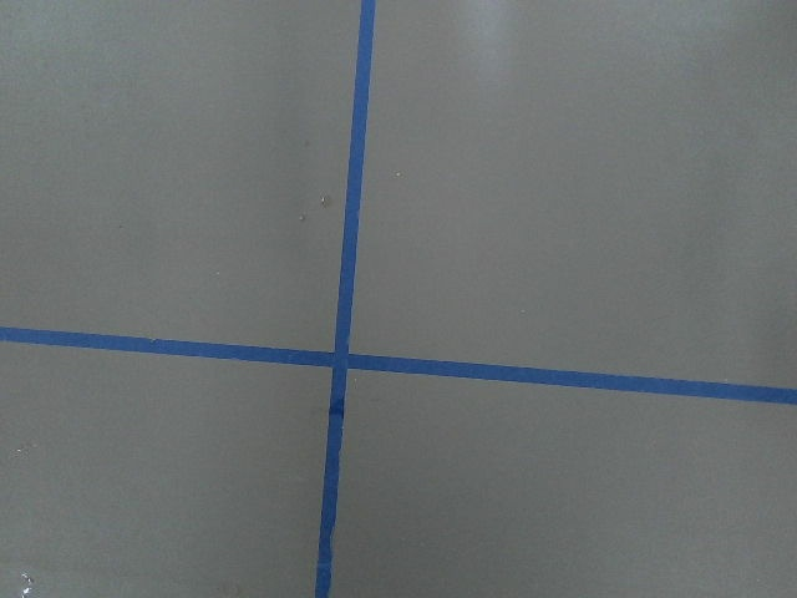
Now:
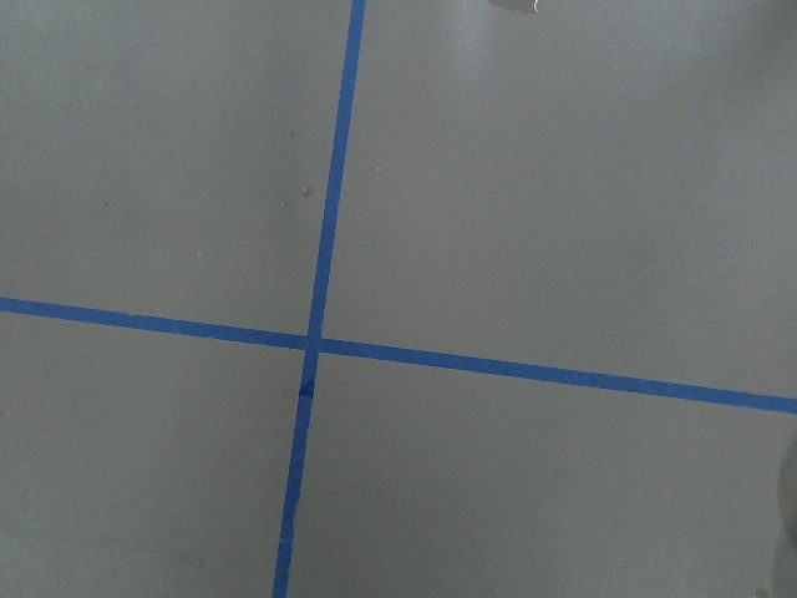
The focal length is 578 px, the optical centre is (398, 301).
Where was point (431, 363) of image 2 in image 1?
[465, 374]
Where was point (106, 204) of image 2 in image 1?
[120, 227]
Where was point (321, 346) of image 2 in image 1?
[349, 363]
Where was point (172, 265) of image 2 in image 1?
[191, 287]
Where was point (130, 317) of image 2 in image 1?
[151, 341]
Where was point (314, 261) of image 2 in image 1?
[337, 273]
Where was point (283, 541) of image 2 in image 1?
[321, 565]
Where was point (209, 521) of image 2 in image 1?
[245, 547]
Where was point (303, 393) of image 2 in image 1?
[333, 412]
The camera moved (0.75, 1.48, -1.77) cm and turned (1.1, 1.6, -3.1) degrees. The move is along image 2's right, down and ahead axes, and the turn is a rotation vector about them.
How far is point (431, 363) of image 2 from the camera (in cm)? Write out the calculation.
In image 1: (465, 374)
Lens distortion: small
Corrected for the turn = (465, 374) rotated by (-1.1, -1.6, 3.1) degrees = (445, 388)
Disparity in y = 388 - 363 = 25 px
Pixels from centre = 388 - 301 = 87 px
Depth = (focal length × move down - pixels from centre × move ahead) / disparity = (578 × 1.48 - 87 × (-1.77)) / 25 = (855.44 - (-153.99)) / 25 = 1009.43 / 25 = 40.4 cm
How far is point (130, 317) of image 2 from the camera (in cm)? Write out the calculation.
In image 1: (151, 341)
Lens distortion: small
Corrected for the turn = (151, 341) rotated by (-1.1, -1.6, 3.1) degrees = (129, 339)
Disparity in y = 339 - 317 = 22 px
Pixels from centre = 339 - 301 = 38 px
Depth = (focal length × move down - pixels from centre × move ahead) / disparity = (578 × 1.48 - 38 × (-1.77)) / 22 = (855.44 - (-67.26)) / 22 = 922.7 / 22 = 41.9 cm
